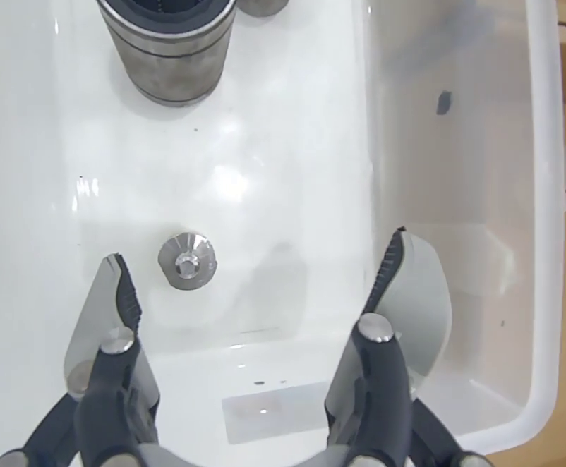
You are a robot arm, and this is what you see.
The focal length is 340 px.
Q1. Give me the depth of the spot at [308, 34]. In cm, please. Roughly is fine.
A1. 19

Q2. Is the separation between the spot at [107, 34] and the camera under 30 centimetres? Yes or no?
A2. yes

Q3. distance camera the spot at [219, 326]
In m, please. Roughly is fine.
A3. 0.19

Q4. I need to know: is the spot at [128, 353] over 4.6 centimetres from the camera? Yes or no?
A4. yes

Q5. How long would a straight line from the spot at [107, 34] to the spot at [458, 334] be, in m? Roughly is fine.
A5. 0.23

